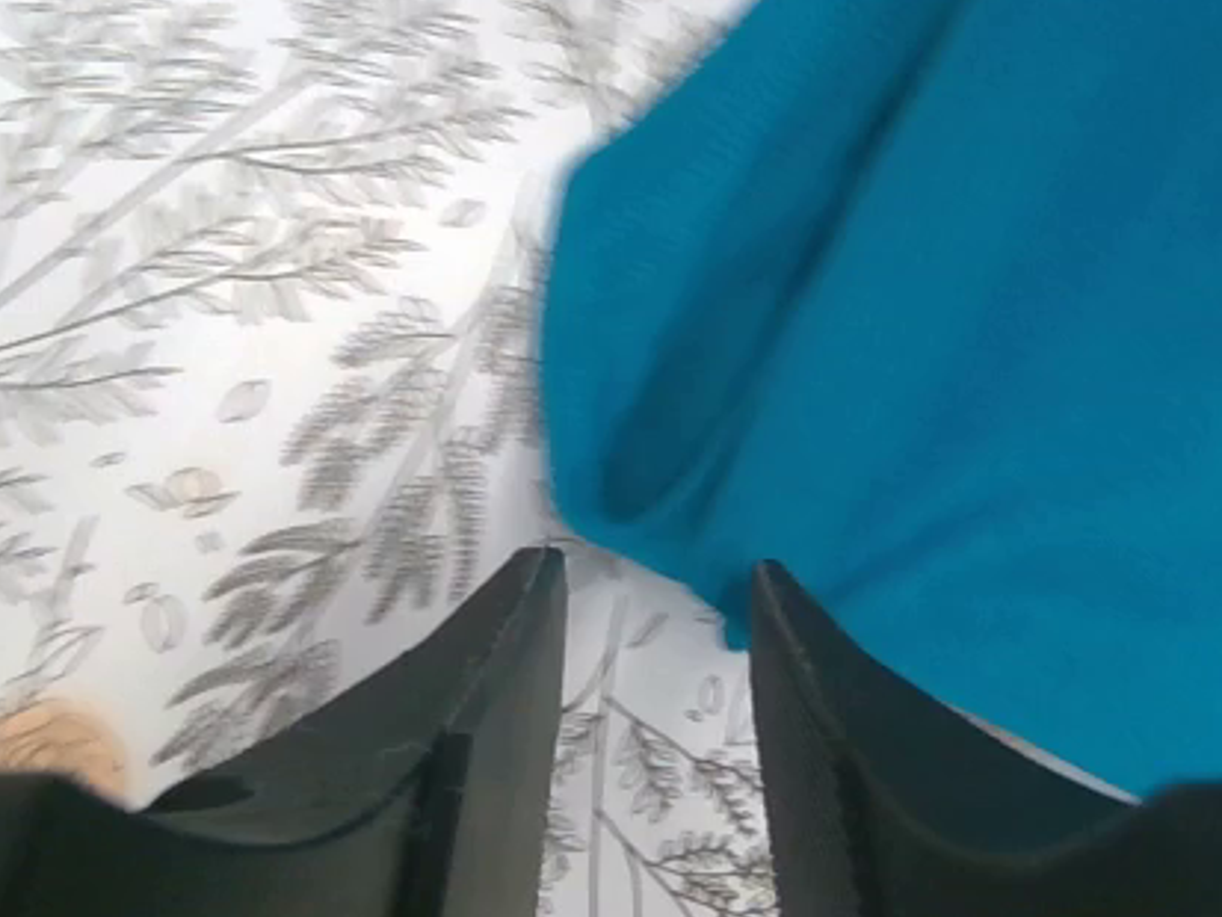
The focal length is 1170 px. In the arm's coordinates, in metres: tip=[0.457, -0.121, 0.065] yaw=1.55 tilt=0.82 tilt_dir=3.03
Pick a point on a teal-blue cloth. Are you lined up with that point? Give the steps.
Teal-blue cloth: pixel (1111, 279)
Spot straight below the gripper: (624, 533)
Error right in the picture: about 0.080 m
Error up in the picture: about 0.043 m
Picture right, in the arm's axes = (cos(yaw), sin(yaw)) = (cos(1.55), sin(1.55)) = (0.021, 1.000)
Picture up, in the arm's axes = (-sin(yaw), cos(yaw)) = (-1.000, 0.021)
Move = error right * picture right + error up * picture up = 0.080 * (0.021, 1.000) + 0.043 * (-1.000, 0.021) = (-0.041, 0.081) m
Goal = tip + move = (0.457, -0.121) + (-0.041, 0.081) = (0.416, -0.040) m
Length of the move = sqrt((-0.041)^2 + 0.081^2) = 0.091 m
Lined up (within 0.02 m)? 0.091 >= 0.02, so no
